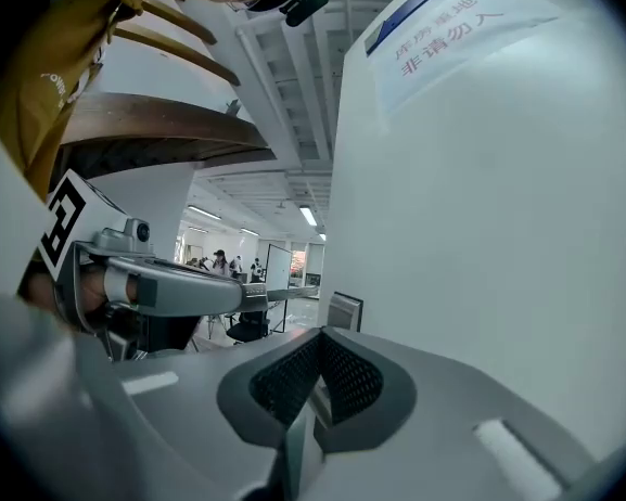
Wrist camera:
Give me the depth of the lock plate near (345, 310).
a. 0.479 meters
b. 0.225 meters
b
How far back from the lens is point (423, 168)?
a. 0.667 meters
b. 0.149 meters
c. 0.316 meters
d. 0.071 meters
b
Compute the depth of point (380, 228) in camera coordinates.
a. 0.201 meters
b. 0.117 meters
a
Tell me the distance from the viewpoint to point (333, 125).
a. 1.049 meters
b. 1.740 meters
c. 2.887 meters
a
How far into the scene is point (414, 278), counting from the camera?
a. 1.106 meters
b. 0.142 meters
c. 0.558 meters
d. 0.282 meters
b
